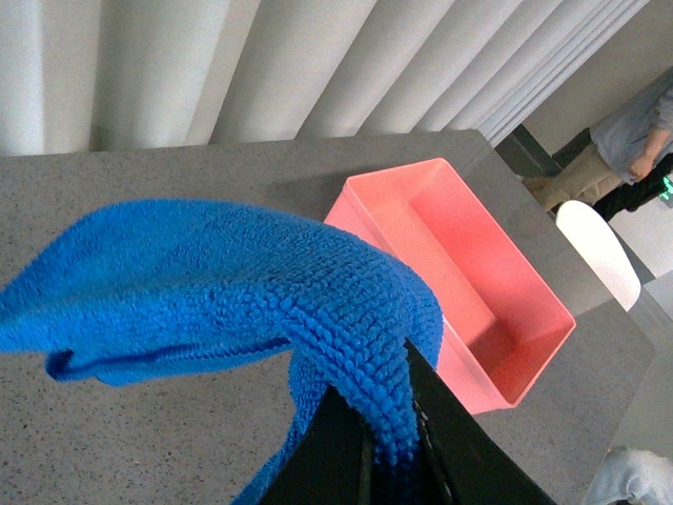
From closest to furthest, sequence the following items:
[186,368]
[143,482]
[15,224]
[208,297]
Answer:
[208,297]
[186,368]
[143,482]
[15,224]

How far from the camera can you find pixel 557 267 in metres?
0.912

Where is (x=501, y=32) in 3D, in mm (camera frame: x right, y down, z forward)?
(305, -420, 770)

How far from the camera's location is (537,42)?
2.813 feet

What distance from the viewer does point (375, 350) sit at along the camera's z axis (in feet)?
0.240

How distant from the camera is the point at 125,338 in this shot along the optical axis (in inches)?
4.10

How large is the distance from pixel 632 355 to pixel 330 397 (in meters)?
1.016

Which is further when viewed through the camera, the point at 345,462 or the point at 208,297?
the point at 208,297

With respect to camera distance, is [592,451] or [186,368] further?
[592,451]

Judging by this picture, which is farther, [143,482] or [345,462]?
[143,482]

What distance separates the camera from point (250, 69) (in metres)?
0.554

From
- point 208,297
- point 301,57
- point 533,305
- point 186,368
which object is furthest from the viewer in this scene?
point 533,305

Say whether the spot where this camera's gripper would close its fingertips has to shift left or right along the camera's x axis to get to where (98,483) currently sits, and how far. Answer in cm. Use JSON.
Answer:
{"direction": "left", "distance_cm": 19.4}

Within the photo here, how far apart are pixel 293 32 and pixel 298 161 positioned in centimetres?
19.7

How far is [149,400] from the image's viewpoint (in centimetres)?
37.4

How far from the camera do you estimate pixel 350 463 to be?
0.060m

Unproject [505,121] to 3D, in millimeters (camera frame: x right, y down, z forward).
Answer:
(448, -365, 1108)

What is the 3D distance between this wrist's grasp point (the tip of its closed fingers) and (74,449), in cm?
33.8

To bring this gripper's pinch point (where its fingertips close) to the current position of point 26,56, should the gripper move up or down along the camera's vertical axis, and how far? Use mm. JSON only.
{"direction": "up", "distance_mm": 196}

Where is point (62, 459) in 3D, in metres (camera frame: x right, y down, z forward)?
(-0.212, 0.155, 0.321)

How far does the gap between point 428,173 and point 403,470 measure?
2.143 feet

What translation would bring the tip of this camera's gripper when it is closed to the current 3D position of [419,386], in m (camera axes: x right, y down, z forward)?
(0.006, 0.002, -0.026)

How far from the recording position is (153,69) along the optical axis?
0.457 metres

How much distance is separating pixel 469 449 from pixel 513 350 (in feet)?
2.152

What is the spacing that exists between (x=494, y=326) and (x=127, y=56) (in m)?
0.621

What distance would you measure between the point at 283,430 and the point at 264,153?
1.321 feet

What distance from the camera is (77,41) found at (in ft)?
1.230
